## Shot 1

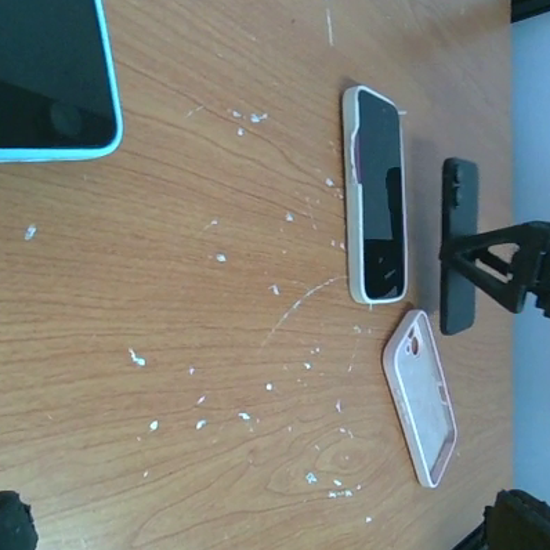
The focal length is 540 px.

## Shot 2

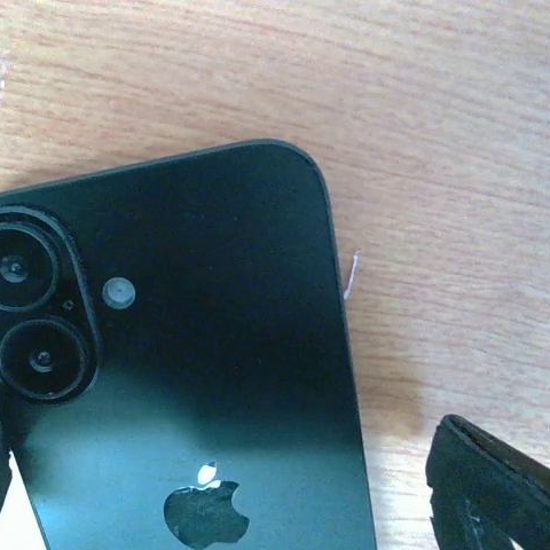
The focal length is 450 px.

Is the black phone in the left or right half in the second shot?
left
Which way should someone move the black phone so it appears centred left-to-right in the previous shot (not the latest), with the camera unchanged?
left
